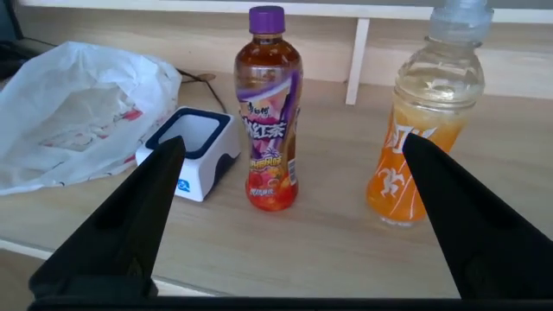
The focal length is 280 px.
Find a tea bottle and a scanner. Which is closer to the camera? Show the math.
Tea bottle: at (270, 112), depth ≈ 25.6 cm
Scanner: at (194, 151), depth ≈ 34.0 cm
Depths: 25.6 < 34.0
Closer to the camera: tea bottle
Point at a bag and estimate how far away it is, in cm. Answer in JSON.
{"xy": [78, 112], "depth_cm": 55.0}
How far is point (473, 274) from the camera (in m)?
0.09
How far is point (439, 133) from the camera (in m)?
0.24
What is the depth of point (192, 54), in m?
0.70
